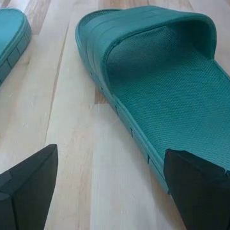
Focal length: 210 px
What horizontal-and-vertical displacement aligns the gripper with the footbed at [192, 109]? right: 6.6 centimetres, then up: 0.6 centimetres
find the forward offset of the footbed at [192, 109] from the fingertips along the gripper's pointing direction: 5.3 centimetres
